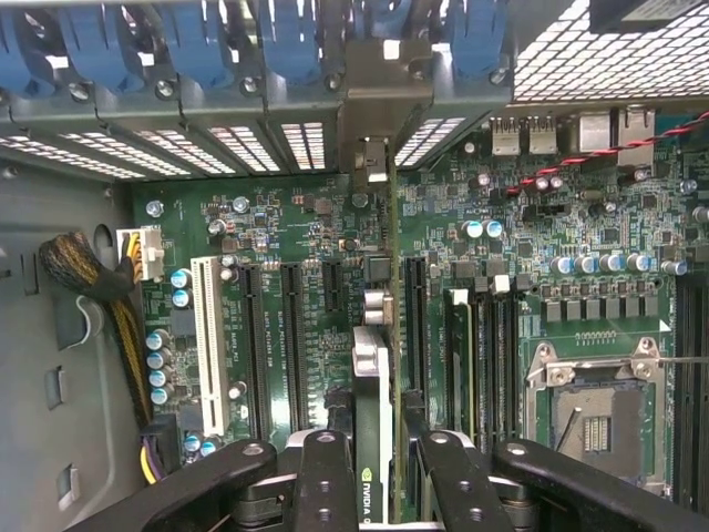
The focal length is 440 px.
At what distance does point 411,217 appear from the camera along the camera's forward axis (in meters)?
0.219

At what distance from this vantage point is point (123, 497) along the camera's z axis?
0.652 ft

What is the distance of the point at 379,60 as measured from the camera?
10.3 centimetres

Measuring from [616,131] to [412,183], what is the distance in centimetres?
9.3

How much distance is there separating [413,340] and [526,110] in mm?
119

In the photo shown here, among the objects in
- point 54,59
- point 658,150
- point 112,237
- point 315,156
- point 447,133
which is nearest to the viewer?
point 54,59

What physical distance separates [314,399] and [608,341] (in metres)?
0.157

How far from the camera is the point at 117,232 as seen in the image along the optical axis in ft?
0.627

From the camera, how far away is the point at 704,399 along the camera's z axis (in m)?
0.232

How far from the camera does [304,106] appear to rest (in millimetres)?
108

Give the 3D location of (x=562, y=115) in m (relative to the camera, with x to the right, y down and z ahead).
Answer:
(0.095, -0.071, 0.196)

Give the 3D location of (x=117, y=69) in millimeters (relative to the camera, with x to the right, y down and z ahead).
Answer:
(-52, -44, 94)

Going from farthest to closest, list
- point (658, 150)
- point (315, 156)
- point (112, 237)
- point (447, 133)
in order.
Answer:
point (658, 150) > point (112, 237) > point (315, 156) > point (447, 133)

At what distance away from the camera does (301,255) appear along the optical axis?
21.8 cm

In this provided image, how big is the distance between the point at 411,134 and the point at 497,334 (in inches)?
4.98

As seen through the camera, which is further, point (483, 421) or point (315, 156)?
point (483, 421)

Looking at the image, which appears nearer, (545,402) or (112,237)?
(112,237)

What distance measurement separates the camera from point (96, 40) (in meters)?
0.090

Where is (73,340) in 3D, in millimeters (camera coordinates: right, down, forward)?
(-109, 27, 168)

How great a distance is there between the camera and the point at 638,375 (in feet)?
0.747

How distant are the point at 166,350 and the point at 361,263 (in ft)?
0.348

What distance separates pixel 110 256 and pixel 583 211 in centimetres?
23.2

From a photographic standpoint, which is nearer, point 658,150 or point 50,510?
point 50,510
